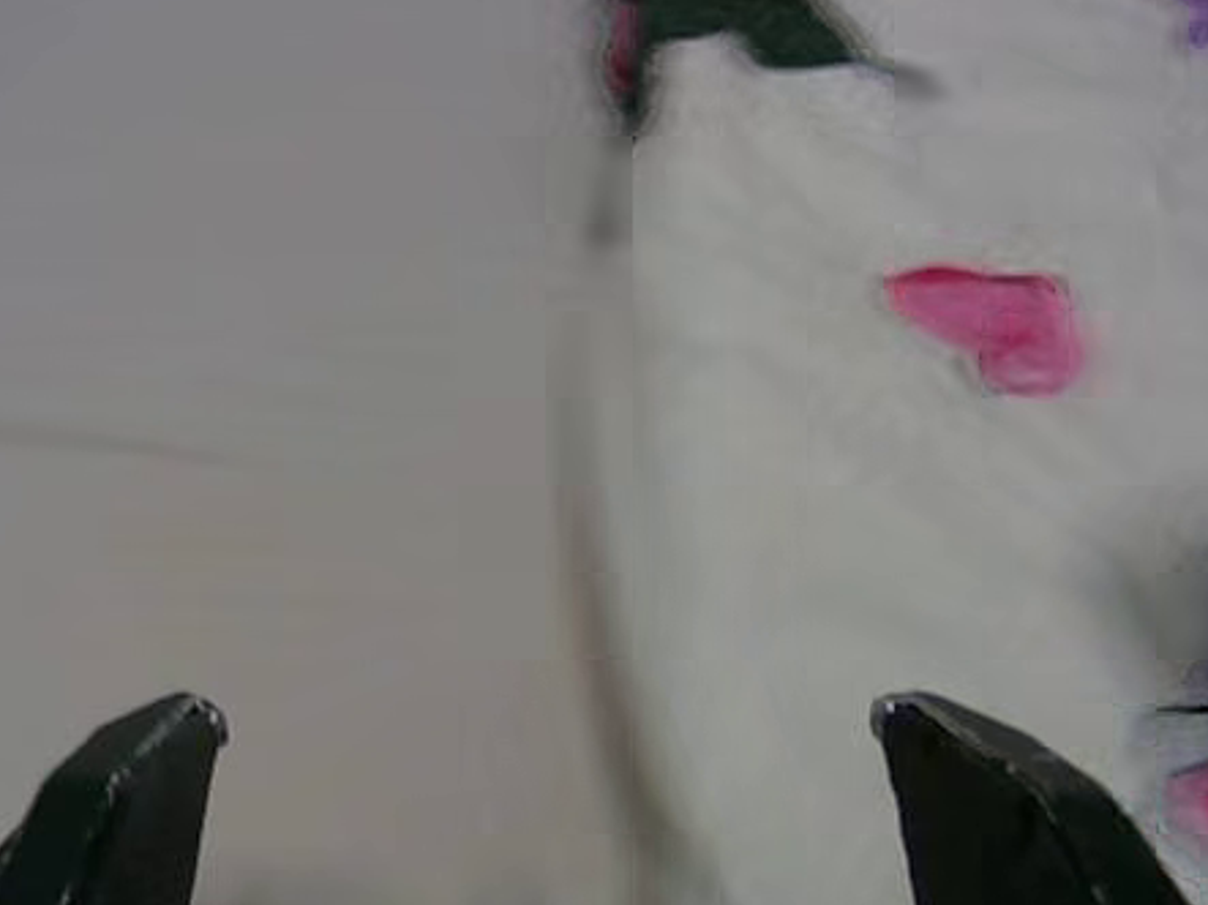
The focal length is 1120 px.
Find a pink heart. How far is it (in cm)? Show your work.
Position in the image: (1013, 323)
Edges: (911, 324), (1079, 338)
Size in pixels = √((1079 − 911)² + (338 − 324)²) = 169 px
Actual size ≈ 5.9 cm
Distance from the camera = focal length × actual size / size in pixels = 1120 × 5.9 / 169 = 39.1 cm
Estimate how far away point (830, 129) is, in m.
0.43
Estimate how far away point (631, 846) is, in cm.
29.4
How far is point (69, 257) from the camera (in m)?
0.46
